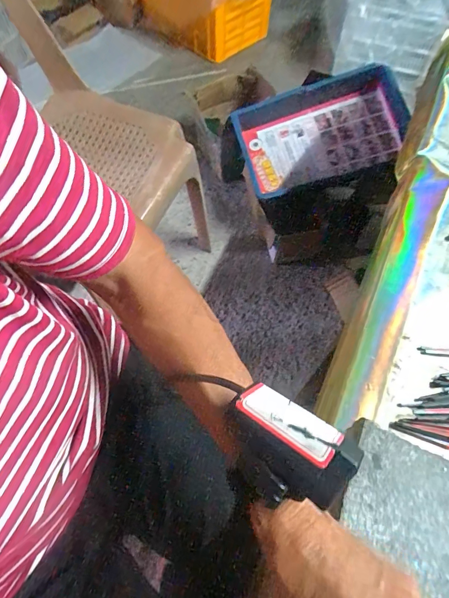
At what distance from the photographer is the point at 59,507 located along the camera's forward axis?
26.8 centimetres

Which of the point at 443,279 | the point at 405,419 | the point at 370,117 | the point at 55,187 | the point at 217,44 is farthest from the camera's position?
the point at 217,44

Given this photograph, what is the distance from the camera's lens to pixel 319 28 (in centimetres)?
124.4

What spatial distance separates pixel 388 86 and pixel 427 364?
0.844 metres

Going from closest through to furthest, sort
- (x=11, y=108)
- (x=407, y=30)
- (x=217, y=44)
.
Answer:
(x=11, y=108) < (x=407, y=30) < (x=217, y=44)

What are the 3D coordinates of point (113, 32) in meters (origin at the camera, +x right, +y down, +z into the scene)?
(-0.451, -1.081, 1.473)

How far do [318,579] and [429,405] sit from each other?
0.220m

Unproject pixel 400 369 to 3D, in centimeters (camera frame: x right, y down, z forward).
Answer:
(17.6, 7.1, 36.3)

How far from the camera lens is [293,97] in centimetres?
100.5

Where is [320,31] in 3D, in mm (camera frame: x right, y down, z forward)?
(331, -926, 1255)

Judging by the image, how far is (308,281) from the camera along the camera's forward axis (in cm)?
98.1

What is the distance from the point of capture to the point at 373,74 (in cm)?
91.4

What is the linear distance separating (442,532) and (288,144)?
3.073 ft

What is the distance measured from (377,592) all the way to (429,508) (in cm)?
11.2

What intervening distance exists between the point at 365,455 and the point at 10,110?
0.313m

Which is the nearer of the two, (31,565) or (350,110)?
(31,565)

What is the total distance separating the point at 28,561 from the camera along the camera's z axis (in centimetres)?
26.6

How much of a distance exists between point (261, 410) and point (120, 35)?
5.793 feet

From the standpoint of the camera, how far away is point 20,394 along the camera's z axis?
0.226m

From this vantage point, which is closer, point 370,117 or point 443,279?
point 443,279

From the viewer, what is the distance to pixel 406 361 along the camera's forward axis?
14.43 inches

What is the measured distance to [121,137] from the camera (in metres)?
0.702

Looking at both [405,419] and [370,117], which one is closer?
[405,419]
